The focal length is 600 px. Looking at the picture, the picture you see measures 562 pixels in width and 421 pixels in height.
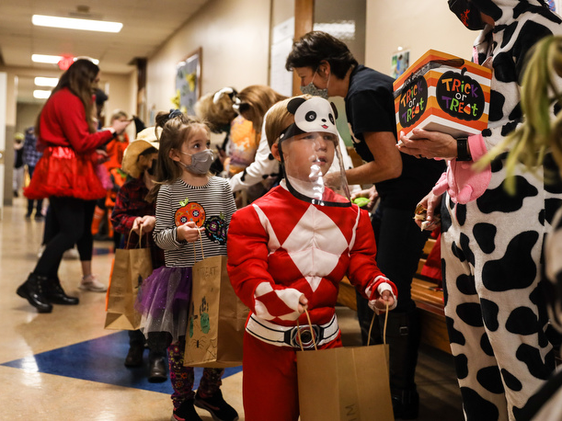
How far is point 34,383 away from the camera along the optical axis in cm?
272

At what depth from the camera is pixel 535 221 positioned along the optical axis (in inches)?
53.6

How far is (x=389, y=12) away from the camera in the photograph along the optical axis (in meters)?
3.79

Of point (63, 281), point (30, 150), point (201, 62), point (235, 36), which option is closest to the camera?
point (63, 281)

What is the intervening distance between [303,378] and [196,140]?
129 centimetres

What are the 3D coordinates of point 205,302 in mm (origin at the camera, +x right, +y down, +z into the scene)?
(-248, 305, 1999)

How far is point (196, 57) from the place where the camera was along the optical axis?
8.74 meters

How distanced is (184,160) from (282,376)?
1109 mm

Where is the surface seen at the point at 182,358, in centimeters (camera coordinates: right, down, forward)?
(-37, 55, 226)

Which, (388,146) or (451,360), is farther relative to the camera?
(451,360)

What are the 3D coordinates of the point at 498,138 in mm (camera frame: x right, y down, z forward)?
(515, -171, 1408)

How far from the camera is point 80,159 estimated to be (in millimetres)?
4234

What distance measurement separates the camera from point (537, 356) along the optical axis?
1.36 m

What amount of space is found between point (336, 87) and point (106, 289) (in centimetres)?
317

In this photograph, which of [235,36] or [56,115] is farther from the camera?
[235,36]

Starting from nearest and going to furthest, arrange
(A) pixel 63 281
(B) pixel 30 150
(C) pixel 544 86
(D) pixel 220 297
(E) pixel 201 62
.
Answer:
(C) pixel 544 86, (D) pixel 220 297, (A) pixel 63 281, (E) pixel 201 62, (B) pixel 30 150

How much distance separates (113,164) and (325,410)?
202 inches

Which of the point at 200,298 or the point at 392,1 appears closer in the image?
the point at 200,298

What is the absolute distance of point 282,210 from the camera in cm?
157

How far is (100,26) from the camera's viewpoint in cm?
996

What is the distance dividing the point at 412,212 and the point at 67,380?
69.2 inches

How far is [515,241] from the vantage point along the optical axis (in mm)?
1366

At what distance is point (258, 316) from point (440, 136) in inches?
24.4
